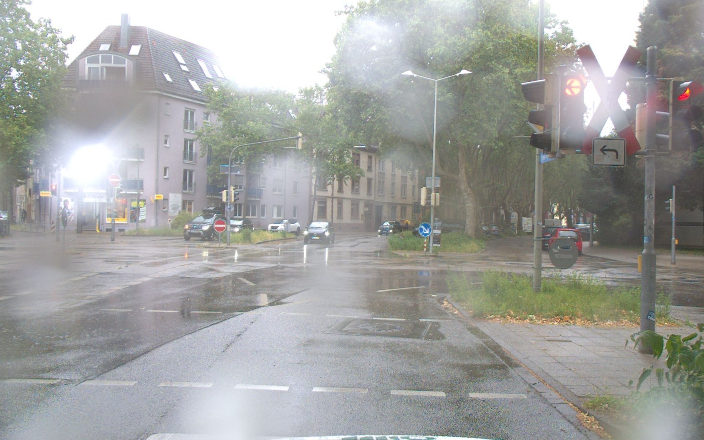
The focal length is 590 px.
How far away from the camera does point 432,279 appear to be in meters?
27.5

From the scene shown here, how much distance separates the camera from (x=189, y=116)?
56054 millimetres

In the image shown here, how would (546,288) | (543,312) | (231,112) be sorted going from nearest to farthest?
(543,312), (546,288), (231,112)

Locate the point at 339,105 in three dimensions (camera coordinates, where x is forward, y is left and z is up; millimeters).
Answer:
(34477, 1050, 6142)

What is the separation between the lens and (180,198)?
181ft

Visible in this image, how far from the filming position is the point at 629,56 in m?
7.02

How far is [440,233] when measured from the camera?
32.2 metres

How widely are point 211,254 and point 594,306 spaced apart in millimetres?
22962

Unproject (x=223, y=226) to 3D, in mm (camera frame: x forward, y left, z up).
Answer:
(29775, 6768, -492)

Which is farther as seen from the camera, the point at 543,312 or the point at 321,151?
the point at 321,151

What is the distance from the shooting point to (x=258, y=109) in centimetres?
5294

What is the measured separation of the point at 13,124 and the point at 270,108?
2435cm

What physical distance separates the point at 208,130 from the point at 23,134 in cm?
1929

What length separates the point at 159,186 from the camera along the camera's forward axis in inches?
2084

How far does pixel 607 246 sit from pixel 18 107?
39.3 m

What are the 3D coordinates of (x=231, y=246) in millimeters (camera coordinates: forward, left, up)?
(29738, 6360, -1439)

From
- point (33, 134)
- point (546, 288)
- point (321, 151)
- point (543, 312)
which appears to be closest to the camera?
point (543, 312)

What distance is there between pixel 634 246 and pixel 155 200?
39.0 meters

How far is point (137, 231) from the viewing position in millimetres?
44824

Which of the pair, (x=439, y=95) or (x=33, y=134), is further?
(x=33, y=134)

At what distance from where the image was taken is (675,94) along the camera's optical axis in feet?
22.2

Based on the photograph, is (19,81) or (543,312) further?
(19,81)

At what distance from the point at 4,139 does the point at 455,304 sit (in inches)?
1278
